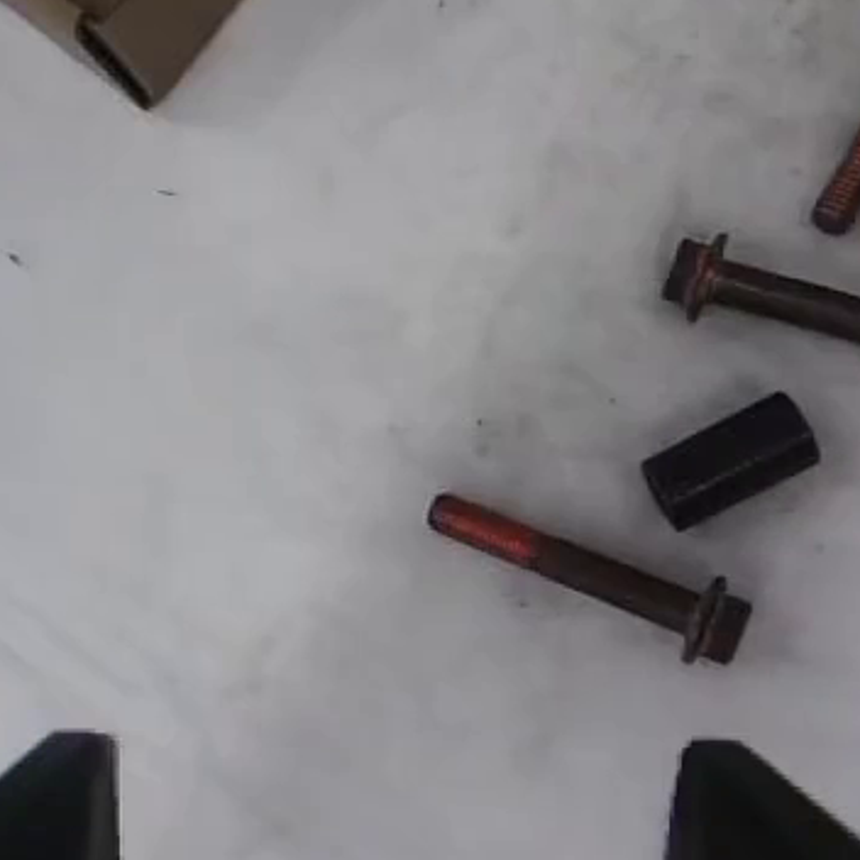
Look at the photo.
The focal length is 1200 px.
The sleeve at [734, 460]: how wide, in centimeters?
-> 1.7 centimeters.
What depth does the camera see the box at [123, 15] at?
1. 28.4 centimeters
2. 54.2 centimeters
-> 1
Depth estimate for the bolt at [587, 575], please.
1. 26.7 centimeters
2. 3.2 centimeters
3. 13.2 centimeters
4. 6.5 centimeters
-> 1
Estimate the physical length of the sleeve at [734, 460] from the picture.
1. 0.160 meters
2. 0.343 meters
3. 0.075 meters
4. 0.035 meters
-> 4
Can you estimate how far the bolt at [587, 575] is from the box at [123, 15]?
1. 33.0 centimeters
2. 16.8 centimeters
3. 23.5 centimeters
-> 2
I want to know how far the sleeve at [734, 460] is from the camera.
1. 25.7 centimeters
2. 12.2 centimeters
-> 1
